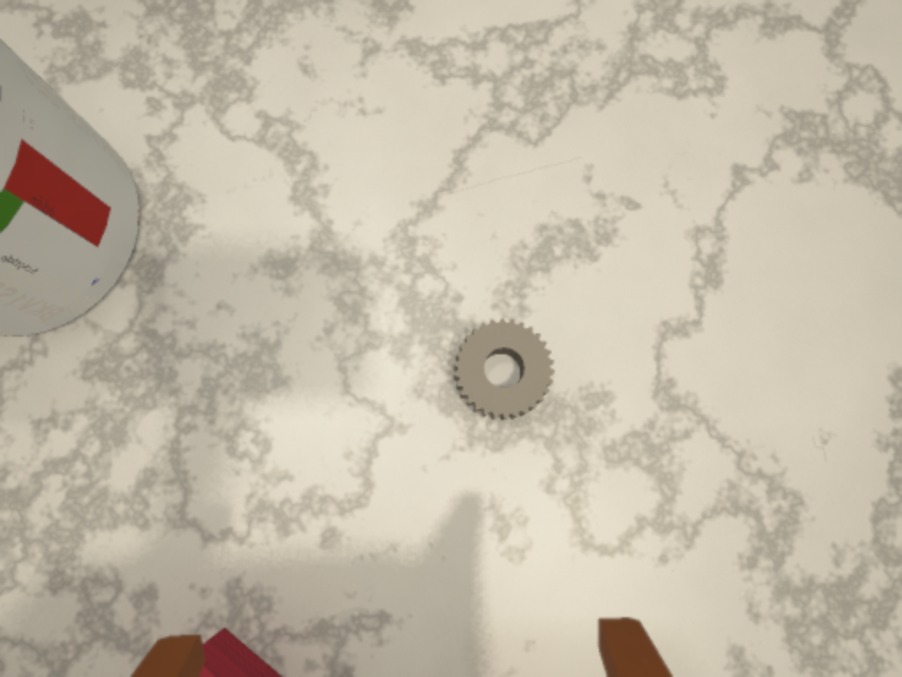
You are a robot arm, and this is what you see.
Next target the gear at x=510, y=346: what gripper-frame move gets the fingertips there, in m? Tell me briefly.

Approximately 0.027 meters to the right, 0.018 meters up and 0.104 meters forward.

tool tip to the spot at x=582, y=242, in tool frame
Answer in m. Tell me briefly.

That's 0.053 meters to the right, 0.046 meters up and 0.131 meters forward.

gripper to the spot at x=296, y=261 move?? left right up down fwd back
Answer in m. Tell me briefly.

Approximately 0.041 meters to the left, 0.040 meters up and 0.128 meters forward.

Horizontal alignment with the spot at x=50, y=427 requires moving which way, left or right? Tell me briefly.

My answer: left.

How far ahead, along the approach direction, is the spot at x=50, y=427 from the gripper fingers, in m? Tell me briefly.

Approximately 0.104 meters.

